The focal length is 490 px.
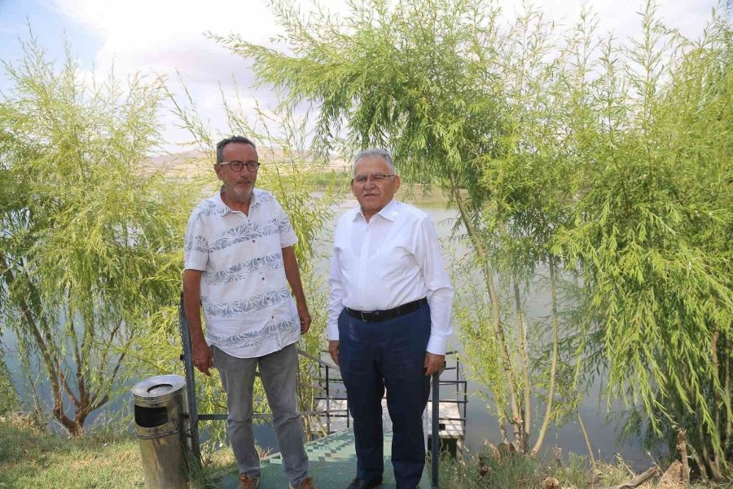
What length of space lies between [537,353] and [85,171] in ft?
15.9

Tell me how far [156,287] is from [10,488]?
252cm

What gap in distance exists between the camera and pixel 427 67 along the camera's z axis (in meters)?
3.72

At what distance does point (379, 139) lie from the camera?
155 inches

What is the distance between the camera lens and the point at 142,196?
15.8 ft

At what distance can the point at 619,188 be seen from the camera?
118 inches

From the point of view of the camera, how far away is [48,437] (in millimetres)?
3389

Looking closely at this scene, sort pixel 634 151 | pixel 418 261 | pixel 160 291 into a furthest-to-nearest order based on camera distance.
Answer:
pixel 160 291 > pixel 634 151 > pixel 418 261

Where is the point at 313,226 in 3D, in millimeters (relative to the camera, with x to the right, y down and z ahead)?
(-492, -164, 4559)

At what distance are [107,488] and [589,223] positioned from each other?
307 cm

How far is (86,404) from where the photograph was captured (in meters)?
5.40

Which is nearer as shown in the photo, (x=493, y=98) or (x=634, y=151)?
(x=634, y=151)

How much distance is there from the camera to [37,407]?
16.5 feet

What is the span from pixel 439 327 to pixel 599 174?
193 cm

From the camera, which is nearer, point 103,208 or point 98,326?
point 103,208

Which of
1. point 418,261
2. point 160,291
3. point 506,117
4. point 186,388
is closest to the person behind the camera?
point 418,261

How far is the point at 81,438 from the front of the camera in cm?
351

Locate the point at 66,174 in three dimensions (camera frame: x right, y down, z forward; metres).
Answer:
(-2.98, -0.69, 4.84)

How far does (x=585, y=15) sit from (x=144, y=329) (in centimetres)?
469

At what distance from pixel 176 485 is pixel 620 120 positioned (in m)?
3.26

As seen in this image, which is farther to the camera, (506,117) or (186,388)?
(506,117)

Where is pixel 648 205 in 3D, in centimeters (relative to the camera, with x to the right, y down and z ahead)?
(167, -23, 289)

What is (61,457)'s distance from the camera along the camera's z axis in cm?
290
